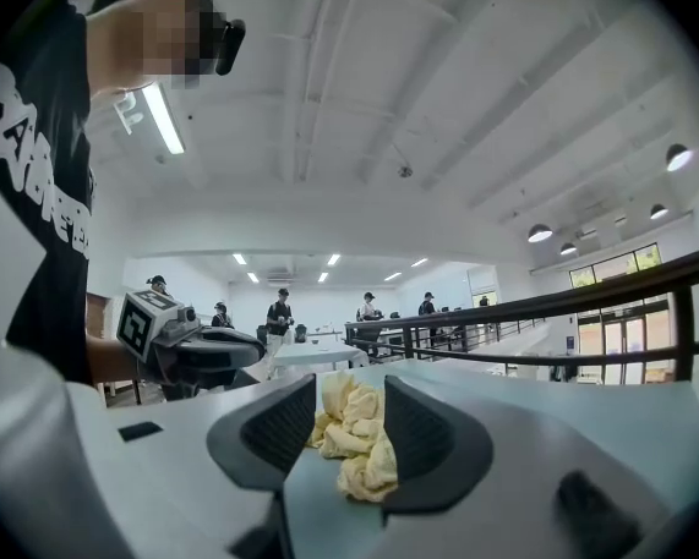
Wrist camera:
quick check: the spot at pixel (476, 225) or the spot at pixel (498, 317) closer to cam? The spot at pixel (498, 317)
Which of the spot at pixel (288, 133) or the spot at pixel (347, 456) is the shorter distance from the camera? The spot at pixel (347, 456)
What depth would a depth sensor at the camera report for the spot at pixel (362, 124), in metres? 2.31 m
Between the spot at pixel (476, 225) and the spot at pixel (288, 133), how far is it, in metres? 5.02 m
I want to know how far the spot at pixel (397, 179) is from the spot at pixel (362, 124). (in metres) 1.49 m
